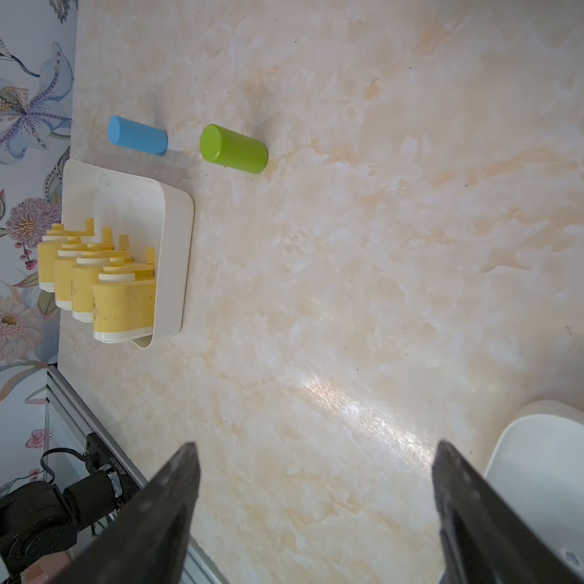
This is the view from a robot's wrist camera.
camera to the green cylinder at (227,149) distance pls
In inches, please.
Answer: Approximately 10.9 in.
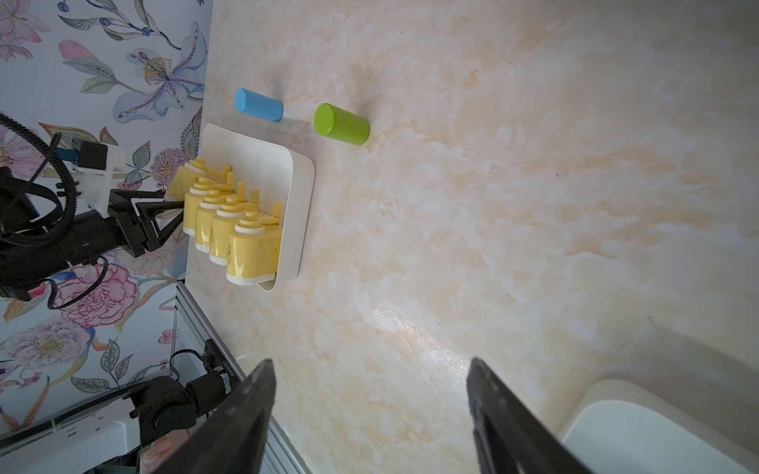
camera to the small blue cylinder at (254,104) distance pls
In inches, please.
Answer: Approximately 14.1 in.
